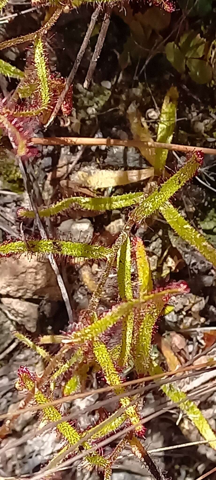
### Are the camera and the yellow-green leaf blade at (166, 127) less than 10 centimeters apart?
No.

### The narrow green leaf at (126, 296) — depth? Tell me briefly.
Looks like 19 centimeters.

### Camera-to-dry brown twig at (75, 66) range? Tell me briefly.
That's 19 centimeters.

### Can you tell how far the spot at (146, 60) is from the camera? Tell me briefly.
I'd say 20 centimeters.

### From where this photo was taken, how far away is the brown dead leaf at (107, 177)? Tell me briefly.
Depth: 20 centimeters.

### distance from camera to the grey rock at (76, 230)? Tell me briefly.
21 centimeters or so.

